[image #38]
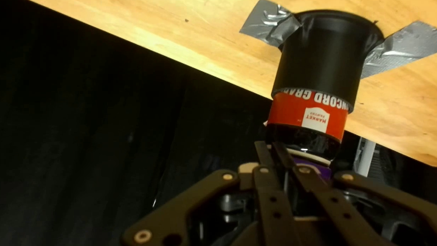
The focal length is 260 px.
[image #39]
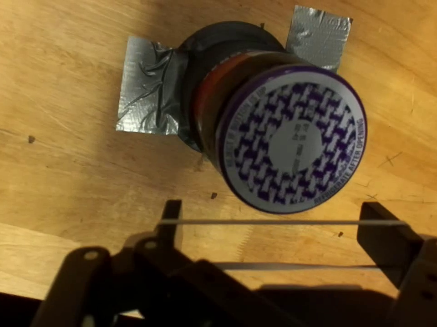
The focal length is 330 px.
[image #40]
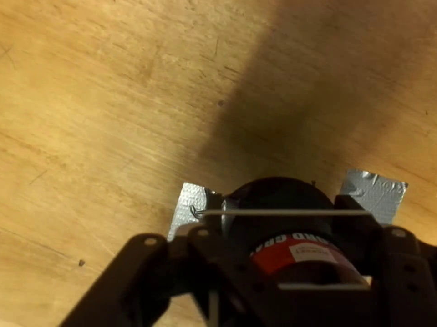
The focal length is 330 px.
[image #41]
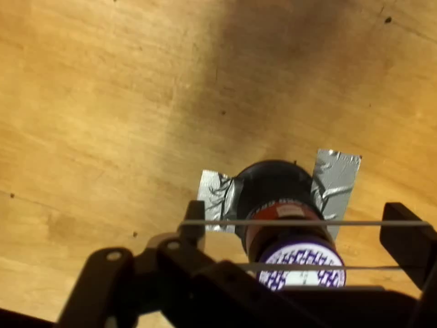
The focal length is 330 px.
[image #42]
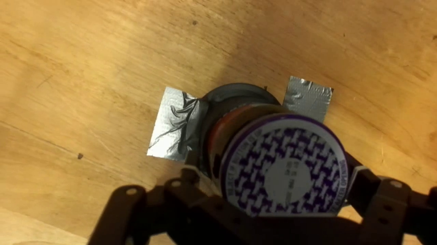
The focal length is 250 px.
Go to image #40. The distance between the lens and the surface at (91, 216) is 25.6 cm.
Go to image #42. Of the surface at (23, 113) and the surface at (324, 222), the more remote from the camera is the surface at (23, 113).
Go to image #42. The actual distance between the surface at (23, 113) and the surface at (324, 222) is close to 26.4 cm.
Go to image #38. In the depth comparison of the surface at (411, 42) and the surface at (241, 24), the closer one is the surface at (411, 42).
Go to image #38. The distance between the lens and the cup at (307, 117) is 21.8 cm.
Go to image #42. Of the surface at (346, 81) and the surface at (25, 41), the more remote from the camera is the surface at (346, 81).
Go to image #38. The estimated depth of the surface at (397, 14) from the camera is 19.6 cm.
